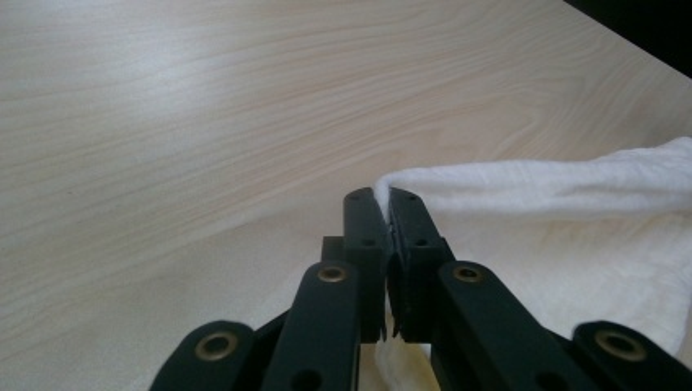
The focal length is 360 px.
(1) Work out how far pixel (434, 295) is from the camera's viewpoint.
Solution: I'd estimate 7.5 centimetres.
(2) which of pixel (416, 100) and pixel (335, 18) does the camera see from farther away
Solution: Pixel (335, 18) is the more distant one.
(3) Which of pixel (38, 59) or pixel (162, 243) is the shorter distance from the camera?
Solution: Pixel (162, 243) is nearer the lens.
(4) Estimate how far from the lens pixel (565, 119) is.
Solution: Its depth is about 27.2 centimetres.
(5) Depth of pixel (0, 103) from the viewer?
Solution: Pixel (0, 103) sits about 14.9 centimetres away.
(6) I'd like to know the distance between pixel (565, 119) and pixel (0, 103).
Solution: 34.0 centimetres or so.
(7) Between pixel (38, 59) and pixel (416, 100), what's the distance?
Solution: 20.5 centimetres
